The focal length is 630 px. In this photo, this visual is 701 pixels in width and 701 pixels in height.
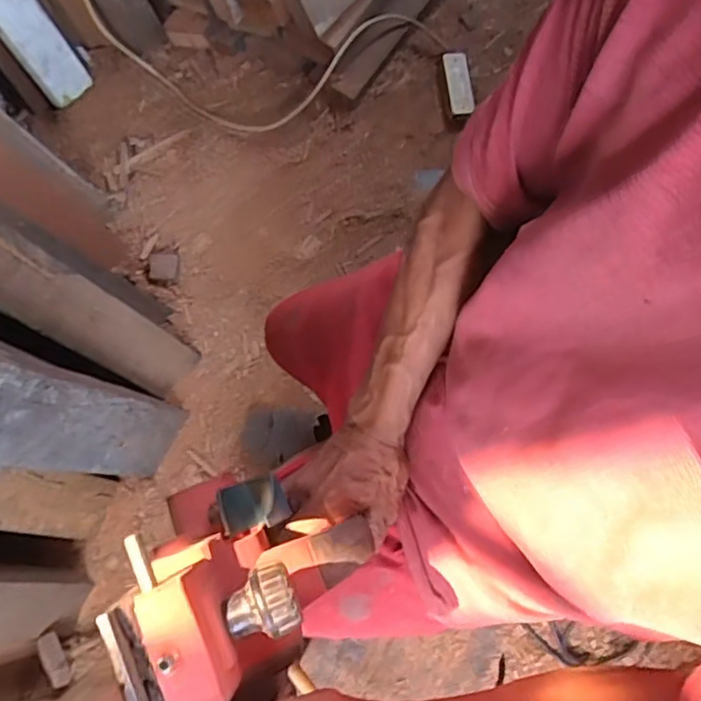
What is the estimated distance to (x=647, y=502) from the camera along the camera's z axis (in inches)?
12.58

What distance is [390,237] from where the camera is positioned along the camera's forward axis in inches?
56.12

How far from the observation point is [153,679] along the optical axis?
0.346m

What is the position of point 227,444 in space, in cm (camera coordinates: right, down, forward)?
(-25.4, 19.4, 131.3)

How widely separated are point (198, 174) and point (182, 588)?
3.997 ft

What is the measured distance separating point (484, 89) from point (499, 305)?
1.330m

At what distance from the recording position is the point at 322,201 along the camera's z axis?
55.87 inches

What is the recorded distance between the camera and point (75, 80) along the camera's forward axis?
4.780ft

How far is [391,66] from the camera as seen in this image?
1.484 meters

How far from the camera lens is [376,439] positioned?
0.518 m

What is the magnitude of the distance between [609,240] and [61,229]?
1.229 metres

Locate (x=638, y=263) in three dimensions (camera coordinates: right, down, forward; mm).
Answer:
(126, -38, 277)

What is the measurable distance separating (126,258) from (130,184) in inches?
7.10

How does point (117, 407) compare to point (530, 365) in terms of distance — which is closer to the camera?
point (530, 365)

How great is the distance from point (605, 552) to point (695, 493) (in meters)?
0.089

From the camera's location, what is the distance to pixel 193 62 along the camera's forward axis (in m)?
1.518

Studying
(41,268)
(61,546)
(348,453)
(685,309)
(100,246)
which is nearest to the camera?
(685,309)

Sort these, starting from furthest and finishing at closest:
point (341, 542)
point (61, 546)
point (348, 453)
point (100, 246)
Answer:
point (100, 246), point (61, 546), point (348, 453), point (341, 542)

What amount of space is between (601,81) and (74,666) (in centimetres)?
125.2

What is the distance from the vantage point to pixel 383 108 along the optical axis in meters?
1.477

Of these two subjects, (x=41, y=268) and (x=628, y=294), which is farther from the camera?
(x=41, y=268)

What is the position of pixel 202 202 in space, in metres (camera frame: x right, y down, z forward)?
(-0.329, -0.331, 1.413)
